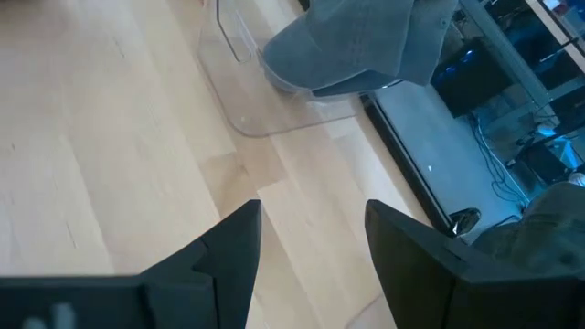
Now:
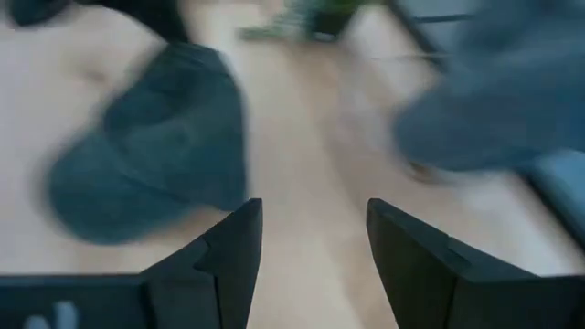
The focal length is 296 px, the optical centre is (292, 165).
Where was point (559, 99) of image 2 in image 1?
[409, 32]
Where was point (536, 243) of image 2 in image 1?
[386, 169]
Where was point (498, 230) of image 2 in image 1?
[360, 158]
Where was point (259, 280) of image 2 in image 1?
[128, 198]
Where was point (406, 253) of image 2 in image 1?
on the gripper
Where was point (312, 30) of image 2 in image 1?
out of view
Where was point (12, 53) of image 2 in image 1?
out of view
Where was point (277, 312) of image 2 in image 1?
[151, 229]
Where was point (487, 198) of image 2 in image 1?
[354, 133]
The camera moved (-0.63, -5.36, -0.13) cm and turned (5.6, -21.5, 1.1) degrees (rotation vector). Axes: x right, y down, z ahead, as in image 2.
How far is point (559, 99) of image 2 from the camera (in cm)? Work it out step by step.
Same point in image 1: (409, 32)
Lens distortion: small
Corrected for the turn = (409, 32) rotated by (-5.6, 21.5, -1.1) degrees = (555, 32)
Disparity in y = 32 - 99 = -67 px
Pixels from centre = 32 - 165 = -133 px
Depth = (focal length * move down - pixels from centre * move ahead) / disparity = (296 * (-5.36) - (-133) * (-0.13)) / (-67) = (-1586.56 - 17.29) / (-67) = -1603.85 / (-67) = 23.9 cm
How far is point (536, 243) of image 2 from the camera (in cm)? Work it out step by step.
Same point in image 1: (386, 169)
Lens distortion: small
Corrected for the turn = (386, 169) rotated by (-5.6, 21.5, -1.1) degrees = (534, 199)
Disparity in y = 199 - 243 = -44 px
Pixels from centre = 199 - 165 = 34 px
Depth = (focal length * move down - pixels from centre * move ahead) / disparity = (296 * (-5.36) - 34 * (-0.13)) / (-44) = (-1586.56 - (-4.42)) / (-44) = -1582.14 / (-44) = 36.0 cm
